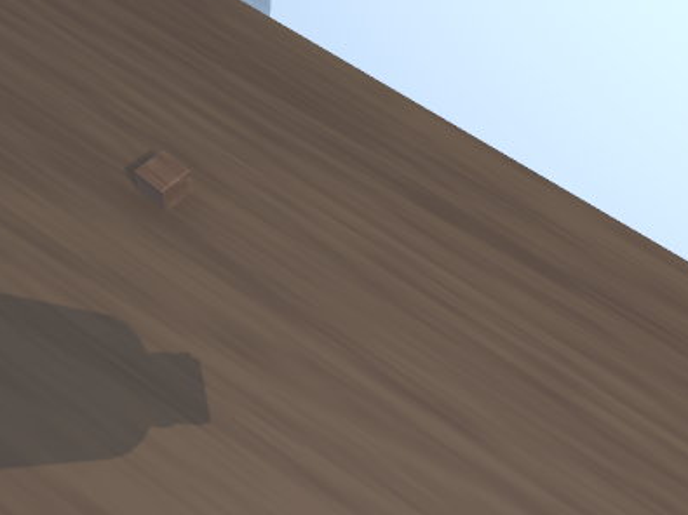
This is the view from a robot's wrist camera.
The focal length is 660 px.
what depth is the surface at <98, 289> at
Approximately 0.311 m.
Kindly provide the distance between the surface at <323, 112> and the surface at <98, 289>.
Estimated: 0.160 m.
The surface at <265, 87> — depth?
Estimated at 0.387 m.
